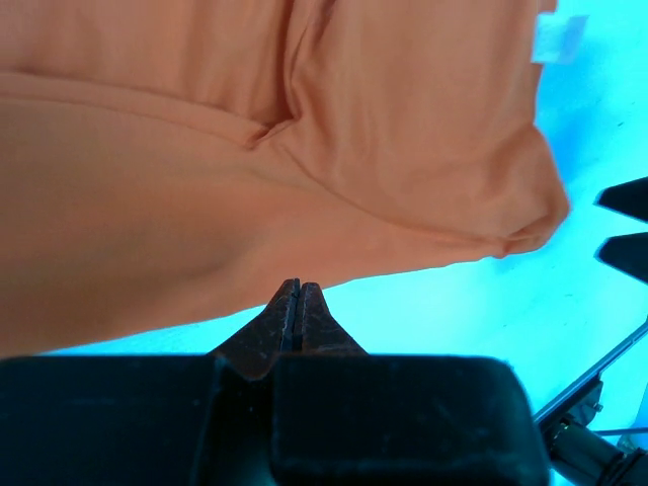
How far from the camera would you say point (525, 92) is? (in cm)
around 25.9 cm

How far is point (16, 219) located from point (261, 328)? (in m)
around 0.102 m

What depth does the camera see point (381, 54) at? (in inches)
around 7.6 in

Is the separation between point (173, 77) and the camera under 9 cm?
no

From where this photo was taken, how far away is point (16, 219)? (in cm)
around 13.5 cm

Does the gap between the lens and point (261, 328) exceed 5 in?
no

